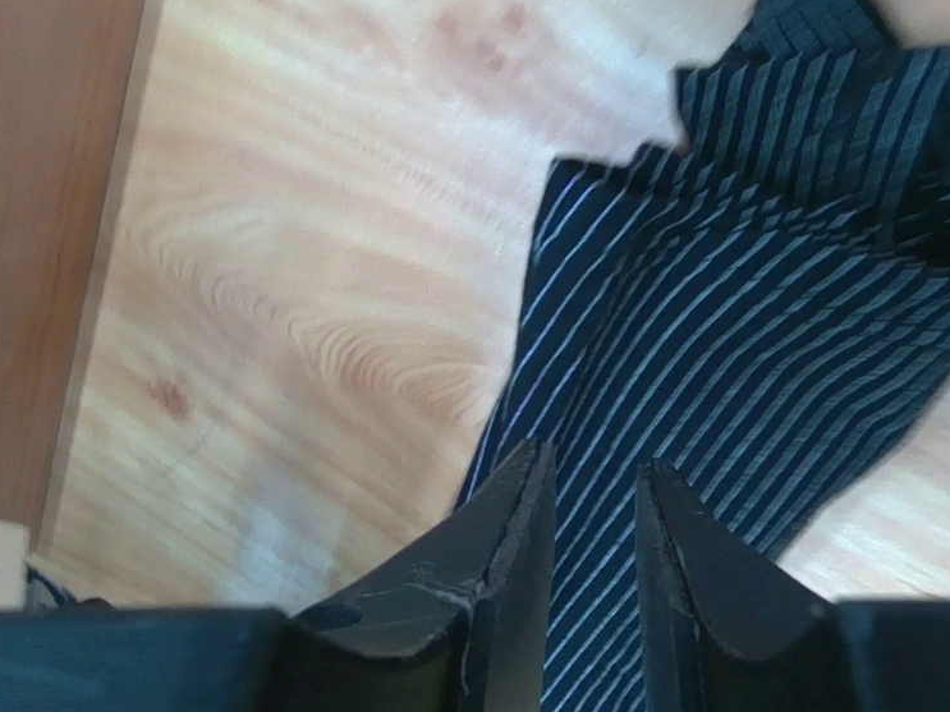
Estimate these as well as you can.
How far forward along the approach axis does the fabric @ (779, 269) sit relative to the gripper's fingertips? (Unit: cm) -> 6.8 cm
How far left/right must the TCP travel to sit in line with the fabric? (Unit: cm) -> 4.6 cm right
